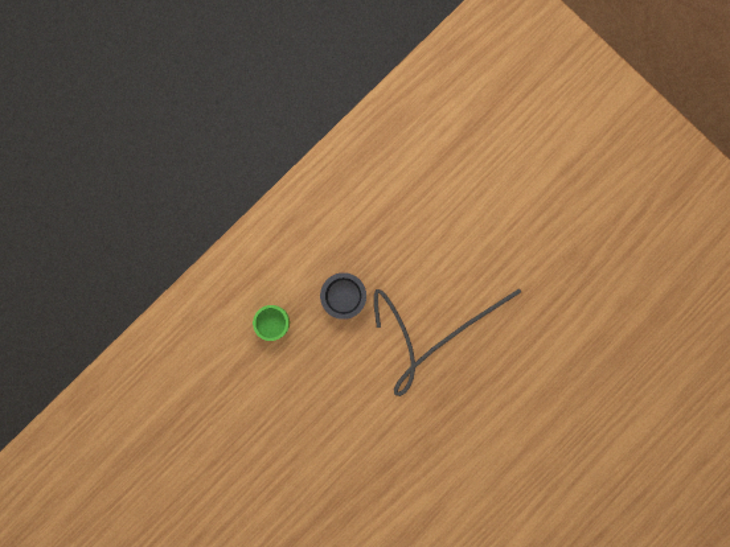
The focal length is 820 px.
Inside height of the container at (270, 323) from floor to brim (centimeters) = 1.6
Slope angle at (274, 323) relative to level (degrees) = 0
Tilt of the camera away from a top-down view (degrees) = 2
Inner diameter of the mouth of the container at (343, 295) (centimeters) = 3.5
